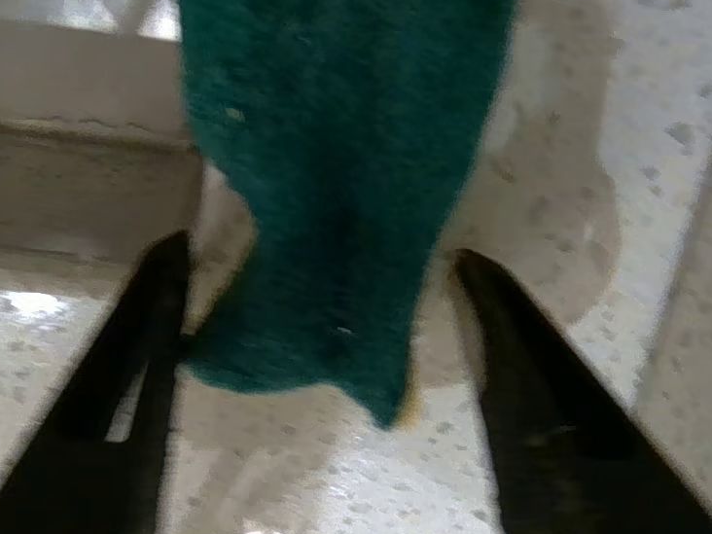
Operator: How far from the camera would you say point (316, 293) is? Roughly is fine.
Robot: ~11 cm
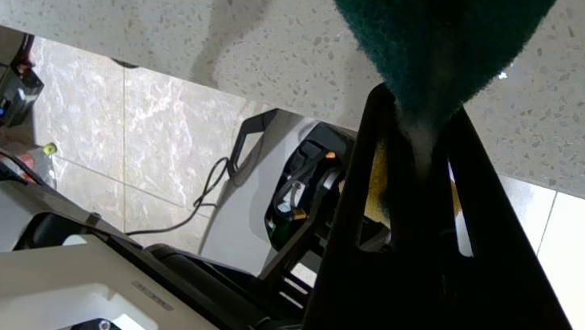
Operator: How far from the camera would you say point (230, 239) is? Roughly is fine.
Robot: ~120 cm
